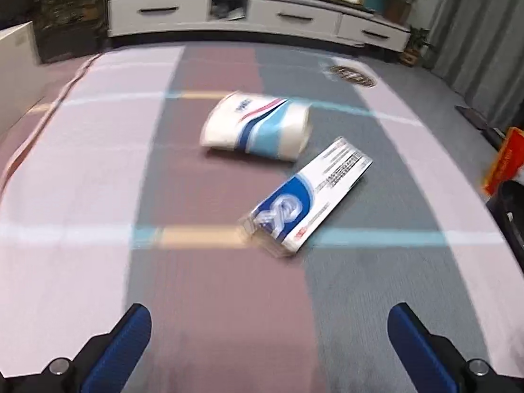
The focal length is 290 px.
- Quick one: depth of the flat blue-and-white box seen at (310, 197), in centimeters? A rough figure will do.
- 22 cm.
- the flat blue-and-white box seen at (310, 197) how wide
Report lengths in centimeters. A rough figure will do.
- 4 cm.
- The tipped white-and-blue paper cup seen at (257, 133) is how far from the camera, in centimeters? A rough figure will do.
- 24 cm.
